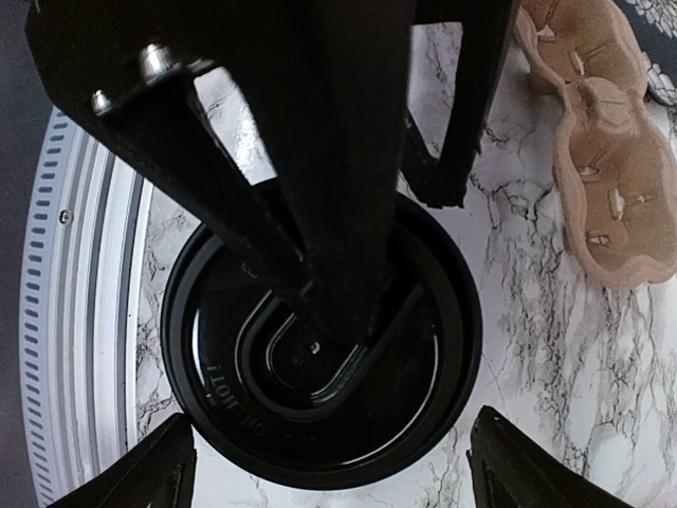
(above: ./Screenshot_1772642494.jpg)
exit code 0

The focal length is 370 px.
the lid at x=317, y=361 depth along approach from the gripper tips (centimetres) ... 0.9
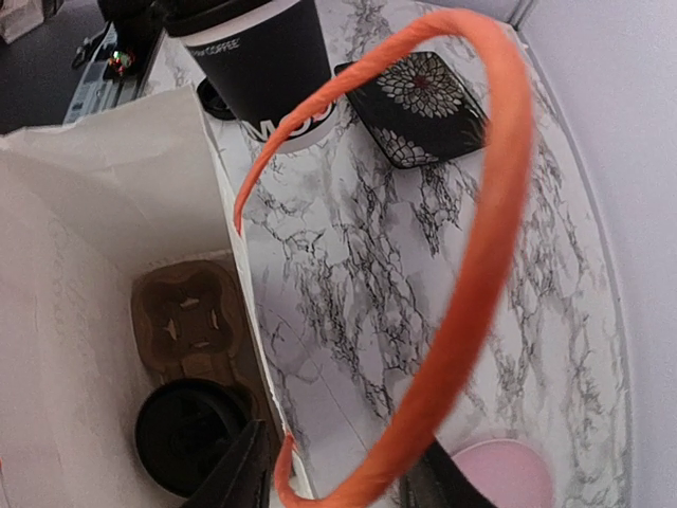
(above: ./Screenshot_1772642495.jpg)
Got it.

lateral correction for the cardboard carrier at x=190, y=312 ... left
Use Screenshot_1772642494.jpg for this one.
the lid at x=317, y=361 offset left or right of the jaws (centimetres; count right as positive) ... -0.4
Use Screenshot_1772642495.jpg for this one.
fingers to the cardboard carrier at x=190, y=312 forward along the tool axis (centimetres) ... 23.4
